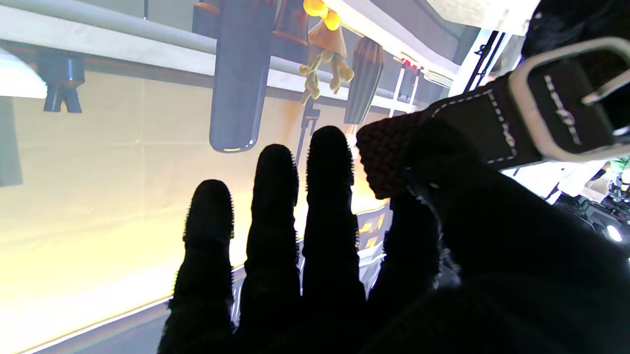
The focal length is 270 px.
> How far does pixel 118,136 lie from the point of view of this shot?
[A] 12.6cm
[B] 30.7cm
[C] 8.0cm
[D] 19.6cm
[B]
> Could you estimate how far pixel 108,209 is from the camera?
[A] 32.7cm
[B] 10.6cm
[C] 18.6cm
[A]
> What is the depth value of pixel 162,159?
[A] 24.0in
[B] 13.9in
[B]
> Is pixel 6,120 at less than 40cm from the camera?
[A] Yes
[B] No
[A]
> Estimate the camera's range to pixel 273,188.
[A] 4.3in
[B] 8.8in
[A]
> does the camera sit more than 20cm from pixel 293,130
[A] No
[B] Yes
[B]
